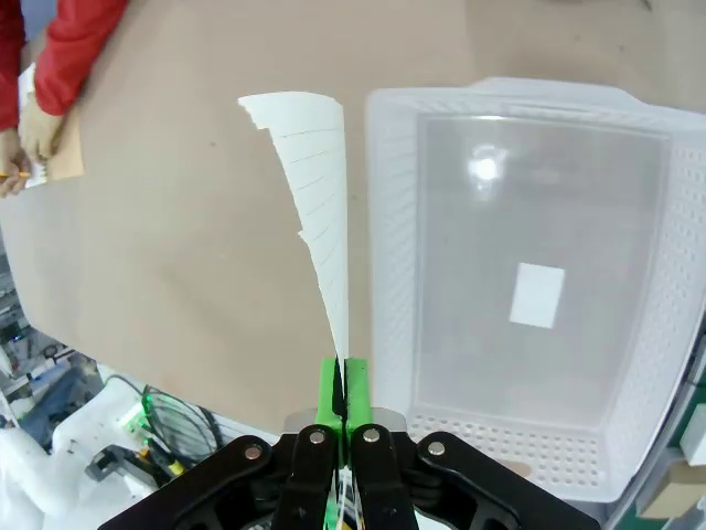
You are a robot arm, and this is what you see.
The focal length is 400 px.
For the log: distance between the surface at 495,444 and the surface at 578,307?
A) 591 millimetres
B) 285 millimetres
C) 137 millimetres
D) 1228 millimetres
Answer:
C
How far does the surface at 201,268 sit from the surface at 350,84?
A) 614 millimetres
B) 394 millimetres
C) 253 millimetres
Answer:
C
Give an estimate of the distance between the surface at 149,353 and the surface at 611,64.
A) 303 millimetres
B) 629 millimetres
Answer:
B
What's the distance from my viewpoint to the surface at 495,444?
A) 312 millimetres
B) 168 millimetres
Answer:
A
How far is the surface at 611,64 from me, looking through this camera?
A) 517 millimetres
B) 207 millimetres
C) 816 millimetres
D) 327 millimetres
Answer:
B
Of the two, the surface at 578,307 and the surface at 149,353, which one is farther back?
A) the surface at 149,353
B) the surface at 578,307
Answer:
A
